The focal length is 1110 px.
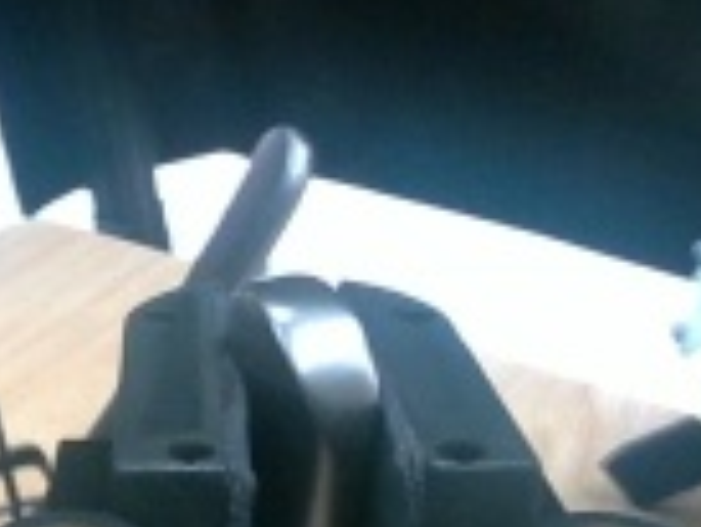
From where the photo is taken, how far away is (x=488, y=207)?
1.474 meters

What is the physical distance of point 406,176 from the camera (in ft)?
5.022

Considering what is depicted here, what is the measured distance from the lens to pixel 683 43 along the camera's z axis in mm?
1230

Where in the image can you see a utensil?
(294, 498)

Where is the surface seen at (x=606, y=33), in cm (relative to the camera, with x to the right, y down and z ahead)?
(26.6, -24.5, 127.4)

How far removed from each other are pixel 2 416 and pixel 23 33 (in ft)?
3.561

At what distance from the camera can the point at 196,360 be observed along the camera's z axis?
92mm

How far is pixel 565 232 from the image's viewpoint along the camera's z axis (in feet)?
4.668

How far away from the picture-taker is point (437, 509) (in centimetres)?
7.8

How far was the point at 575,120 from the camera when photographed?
1.344 m

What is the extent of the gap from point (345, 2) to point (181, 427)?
1.424 meters

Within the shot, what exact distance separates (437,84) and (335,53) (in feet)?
0.511

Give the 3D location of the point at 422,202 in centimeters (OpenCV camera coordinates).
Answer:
(8.8, -8.0, 153.6)

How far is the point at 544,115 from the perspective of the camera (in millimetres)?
1366

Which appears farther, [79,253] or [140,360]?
[79,253]

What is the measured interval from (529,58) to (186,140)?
0.556 metres
